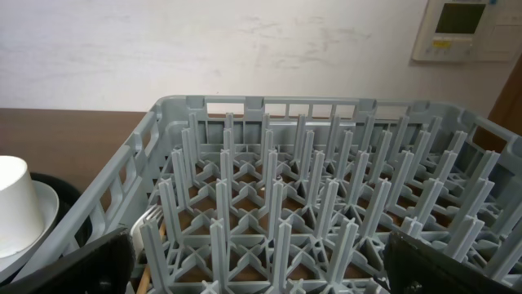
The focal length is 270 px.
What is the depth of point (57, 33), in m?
0.54
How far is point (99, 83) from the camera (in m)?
0.59
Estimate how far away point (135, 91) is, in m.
0.60
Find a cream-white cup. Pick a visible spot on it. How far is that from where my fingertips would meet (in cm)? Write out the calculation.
Where the fingertips would meet: pixel (258, 243), depth ≈ 9.5 cm
Cream-white cup: pixel (20, 216), depth ≈ 24.3 cm
Ahead = object depth − fingertip depth = 24.3 − 9.5 = 14.8 cm
Right of the fingertips ≈ -22.1 cm
Down from the fingertips ≈ 3.0 cm
Straight-line distance = √(ahead² + right² + down²) = √(14.8² + (-22.1)² + 3.0²) = 26.8 cm
